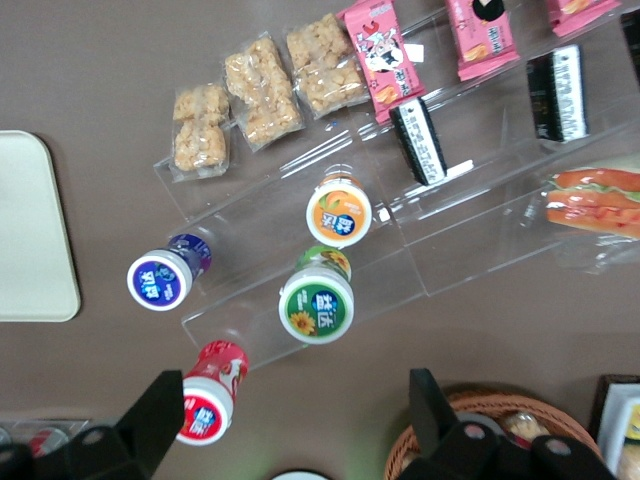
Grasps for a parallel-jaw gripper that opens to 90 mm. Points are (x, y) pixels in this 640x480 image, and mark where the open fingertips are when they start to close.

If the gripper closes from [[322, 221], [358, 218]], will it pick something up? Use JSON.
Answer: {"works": false, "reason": "too_narrow"}

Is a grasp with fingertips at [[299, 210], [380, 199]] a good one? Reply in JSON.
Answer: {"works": true}

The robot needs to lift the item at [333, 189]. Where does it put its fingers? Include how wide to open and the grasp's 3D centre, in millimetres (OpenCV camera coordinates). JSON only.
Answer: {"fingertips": [[299, 202], [381, 215]], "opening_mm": 76, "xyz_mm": [15, -29, 352]}

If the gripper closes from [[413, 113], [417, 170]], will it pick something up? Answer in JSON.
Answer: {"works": false, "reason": "too_narrow"}

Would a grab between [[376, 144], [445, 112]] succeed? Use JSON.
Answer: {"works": true}

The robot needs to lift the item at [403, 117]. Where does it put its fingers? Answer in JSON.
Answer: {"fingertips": [[389, 153], [442, 131]]}

